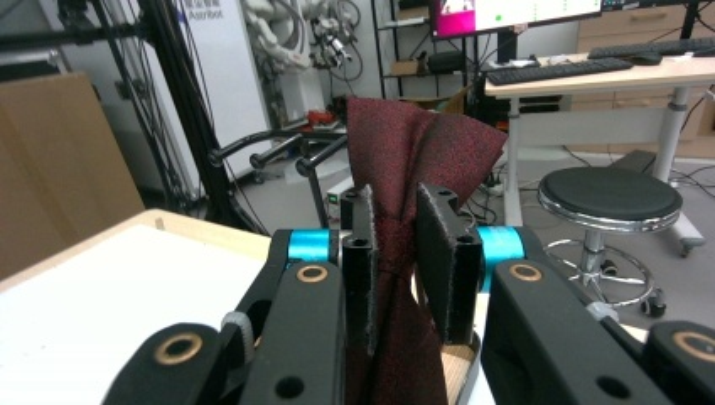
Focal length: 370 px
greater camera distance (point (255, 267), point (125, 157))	point (125, 157)
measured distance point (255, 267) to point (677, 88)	1.64 metres
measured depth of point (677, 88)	1.33 metres
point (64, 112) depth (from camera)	1.59 metres
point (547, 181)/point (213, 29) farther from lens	point (213, 29)
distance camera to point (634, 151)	1.98 metres
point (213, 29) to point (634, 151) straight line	2.43 metres
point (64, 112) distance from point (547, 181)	1.93 metres
